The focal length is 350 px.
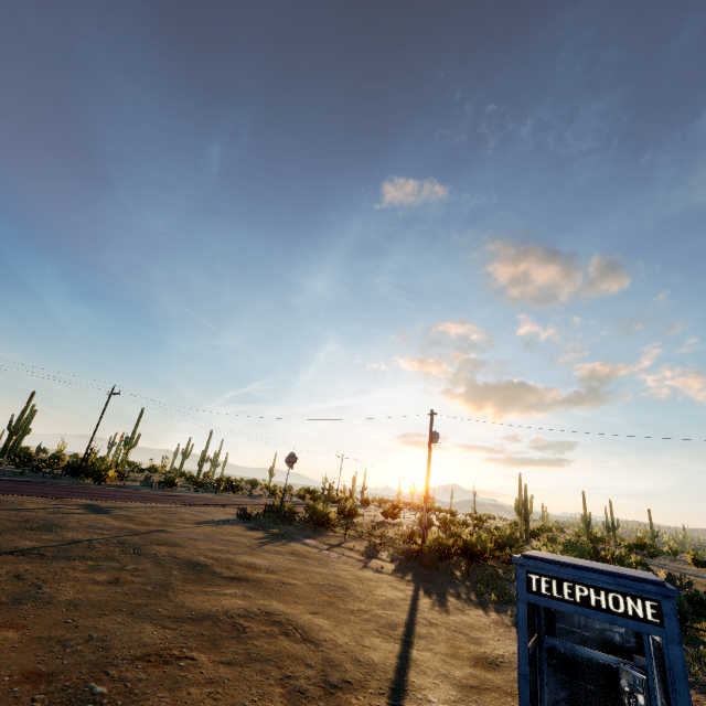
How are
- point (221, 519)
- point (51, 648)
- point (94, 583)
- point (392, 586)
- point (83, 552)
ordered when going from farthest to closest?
point (221, 519) > point (392, 586) > point (83, 552) > point (94, 583) > point (51, 648)

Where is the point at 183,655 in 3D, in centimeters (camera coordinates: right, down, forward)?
(-286, 512, 596)

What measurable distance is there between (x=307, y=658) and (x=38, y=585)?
20.6 ft

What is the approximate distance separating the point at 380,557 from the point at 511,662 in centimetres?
1075

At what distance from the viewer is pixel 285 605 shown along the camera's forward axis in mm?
9031

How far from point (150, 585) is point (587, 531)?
75.3 m

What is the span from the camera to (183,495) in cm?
3133

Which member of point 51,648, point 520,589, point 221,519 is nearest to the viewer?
point 520,589

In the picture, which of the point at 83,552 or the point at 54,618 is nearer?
the point at 54,618

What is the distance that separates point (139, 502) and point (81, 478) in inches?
550

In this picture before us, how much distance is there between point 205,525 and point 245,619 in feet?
38.9

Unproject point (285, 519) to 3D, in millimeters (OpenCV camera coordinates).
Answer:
(-4564, 11170, 23750)

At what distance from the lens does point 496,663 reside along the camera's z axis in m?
7.71

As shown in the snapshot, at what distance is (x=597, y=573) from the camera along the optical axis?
2.63 meters

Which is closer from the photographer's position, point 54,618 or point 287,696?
point 287,696

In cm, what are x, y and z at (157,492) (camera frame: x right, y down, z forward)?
(-1695, 1208, 3056)

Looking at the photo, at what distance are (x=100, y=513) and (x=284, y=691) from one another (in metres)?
15.7

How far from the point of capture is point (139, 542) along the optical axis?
495 inches

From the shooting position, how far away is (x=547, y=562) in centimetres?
281

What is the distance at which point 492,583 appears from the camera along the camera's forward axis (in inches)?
645

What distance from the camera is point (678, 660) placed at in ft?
7.37

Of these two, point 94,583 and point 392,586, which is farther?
point 392,586

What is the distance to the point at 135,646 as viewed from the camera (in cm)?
595
